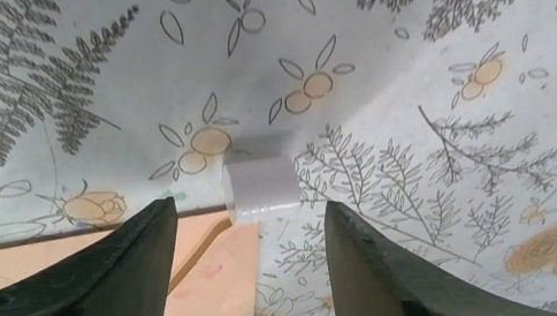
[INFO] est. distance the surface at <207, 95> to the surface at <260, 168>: 3.1 cm
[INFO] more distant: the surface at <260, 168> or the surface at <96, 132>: The surface at <260, 168>
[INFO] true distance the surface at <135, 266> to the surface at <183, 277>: 9.7 cm
